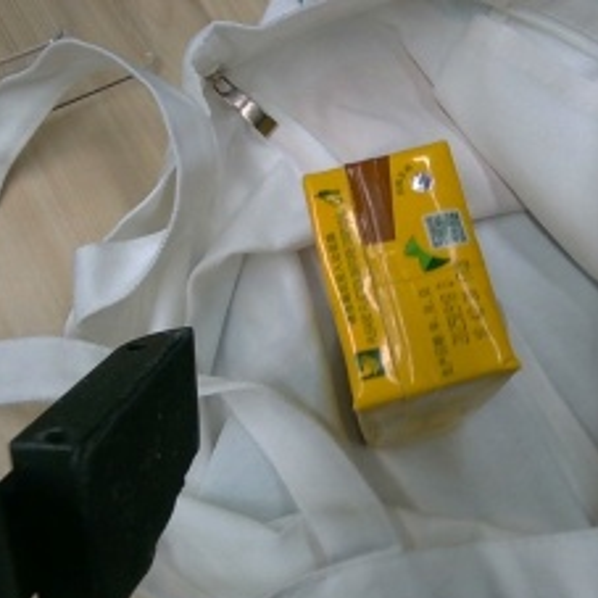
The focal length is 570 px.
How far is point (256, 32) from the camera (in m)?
0.220
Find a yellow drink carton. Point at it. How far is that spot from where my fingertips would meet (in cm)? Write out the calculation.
Where the fingertips would meet: at (402, 349), depth ≈ 11.2 cm
Yellow drink carton: at (430, 359), depth ≈ 13.4 cm
Forward = object depth − fingertip depth = 13.4 − 11.2 = 2.2 cm
Right of the fingertips ≈ 0.8 cm
Down from the fingertips ≈ 0.4 cm
Distance = √(forward² + right² + down²) = √(2.2² + 0.8² + 0.4²) = 2.4 cm
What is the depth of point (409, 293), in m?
0.138
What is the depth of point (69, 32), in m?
0.293
